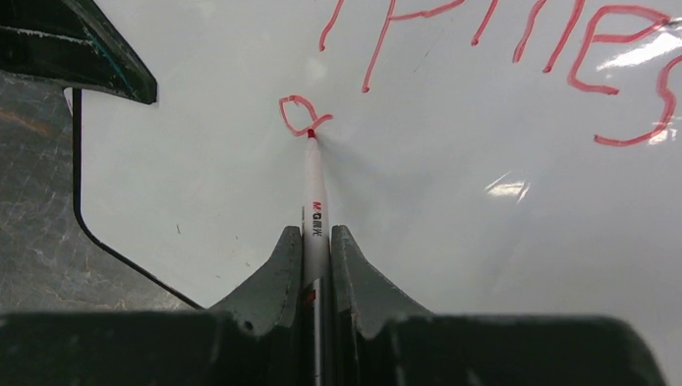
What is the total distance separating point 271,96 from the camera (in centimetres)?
18.6

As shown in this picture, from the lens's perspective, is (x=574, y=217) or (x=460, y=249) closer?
(x=574, y=217)

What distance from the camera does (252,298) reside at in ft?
0.277

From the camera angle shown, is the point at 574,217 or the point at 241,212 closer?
the point at 574,217

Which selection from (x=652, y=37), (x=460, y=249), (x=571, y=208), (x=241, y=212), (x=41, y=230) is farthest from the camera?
(x=41, y=230)

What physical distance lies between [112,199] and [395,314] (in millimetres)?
241

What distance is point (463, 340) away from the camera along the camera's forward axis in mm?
34

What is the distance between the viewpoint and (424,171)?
178 millimetres

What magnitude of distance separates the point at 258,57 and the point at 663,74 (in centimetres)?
14.4

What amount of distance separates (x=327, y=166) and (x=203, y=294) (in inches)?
5.56

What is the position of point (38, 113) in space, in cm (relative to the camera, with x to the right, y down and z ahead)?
(-25.0, -6.6, 33.8)

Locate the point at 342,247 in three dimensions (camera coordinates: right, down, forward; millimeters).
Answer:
(0, 15, 121)

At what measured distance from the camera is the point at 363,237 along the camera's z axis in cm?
20.6

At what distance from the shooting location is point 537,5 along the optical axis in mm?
136

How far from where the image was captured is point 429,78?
15.8 cm

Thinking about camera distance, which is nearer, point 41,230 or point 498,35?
point 498,35

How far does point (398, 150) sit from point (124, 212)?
18.6cm

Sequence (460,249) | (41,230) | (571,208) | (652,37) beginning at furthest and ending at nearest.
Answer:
(41,230)
(460,249)
(571,208)
(652,37)

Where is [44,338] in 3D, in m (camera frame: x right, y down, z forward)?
(-0.023, 0.012, 0.033)

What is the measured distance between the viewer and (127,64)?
0.198 meters

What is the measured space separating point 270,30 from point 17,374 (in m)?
0.162

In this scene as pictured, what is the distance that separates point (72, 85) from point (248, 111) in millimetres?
93

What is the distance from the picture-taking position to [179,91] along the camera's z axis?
203mm
